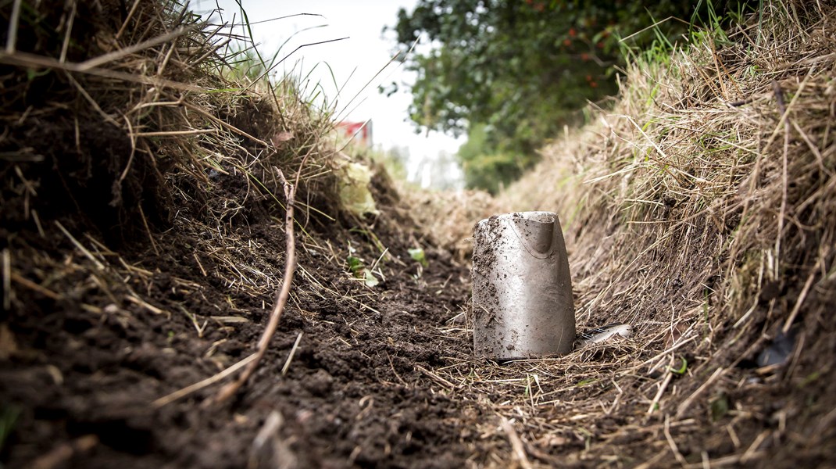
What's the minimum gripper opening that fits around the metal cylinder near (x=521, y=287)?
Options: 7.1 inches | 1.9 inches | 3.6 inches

3.6 inches

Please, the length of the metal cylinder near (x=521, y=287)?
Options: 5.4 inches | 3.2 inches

5.4 inches

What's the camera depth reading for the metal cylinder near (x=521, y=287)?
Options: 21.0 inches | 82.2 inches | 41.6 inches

21.0 inches

